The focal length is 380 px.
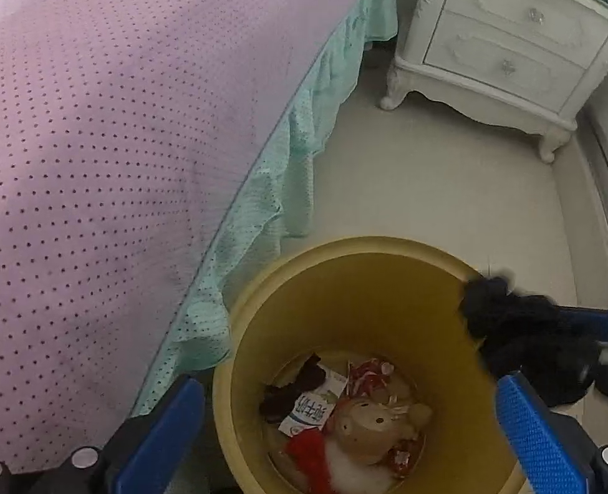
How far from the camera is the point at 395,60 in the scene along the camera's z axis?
2.506 ft

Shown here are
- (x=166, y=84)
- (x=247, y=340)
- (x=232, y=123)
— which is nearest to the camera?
(x=166, y=84)

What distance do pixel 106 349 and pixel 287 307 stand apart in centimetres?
24.4

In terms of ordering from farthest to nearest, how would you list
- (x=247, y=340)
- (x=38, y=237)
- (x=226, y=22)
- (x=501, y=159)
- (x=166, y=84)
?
(x=501, y=159)
(x=247, y=340)
(x=226, y=22)
(x=166, y=84)
(x=38, y=237)

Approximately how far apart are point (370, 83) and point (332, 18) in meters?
0.627

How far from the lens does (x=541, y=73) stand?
662 mm

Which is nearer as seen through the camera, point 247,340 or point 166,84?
point 166,84

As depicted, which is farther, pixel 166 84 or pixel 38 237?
pixel 166 84

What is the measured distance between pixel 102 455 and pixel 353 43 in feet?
1.946

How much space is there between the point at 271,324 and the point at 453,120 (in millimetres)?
781

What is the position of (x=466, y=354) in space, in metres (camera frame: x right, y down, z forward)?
(0.176, 0.117, 0.381)

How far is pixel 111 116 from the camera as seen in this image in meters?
0.115

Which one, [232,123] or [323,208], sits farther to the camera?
[323,208]

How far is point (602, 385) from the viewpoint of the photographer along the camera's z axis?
0.112 meters

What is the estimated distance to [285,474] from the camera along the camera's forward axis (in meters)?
0.436

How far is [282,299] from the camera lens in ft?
1.113

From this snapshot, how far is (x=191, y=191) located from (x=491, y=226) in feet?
2.298

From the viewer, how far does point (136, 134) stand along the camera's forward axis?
12.7 cm

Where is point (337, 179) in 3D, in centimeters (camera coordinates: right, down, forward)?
(6.4, -13.2, 74.5)

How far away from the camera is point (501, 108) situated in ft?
2.531

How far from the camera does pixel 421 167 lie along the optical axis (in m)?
0.786

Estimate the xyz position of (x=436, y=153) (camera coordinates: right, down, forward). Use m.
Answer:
(0.293, -0.215, 0.815)

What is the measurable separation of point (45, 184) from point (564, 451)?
0.496 ft
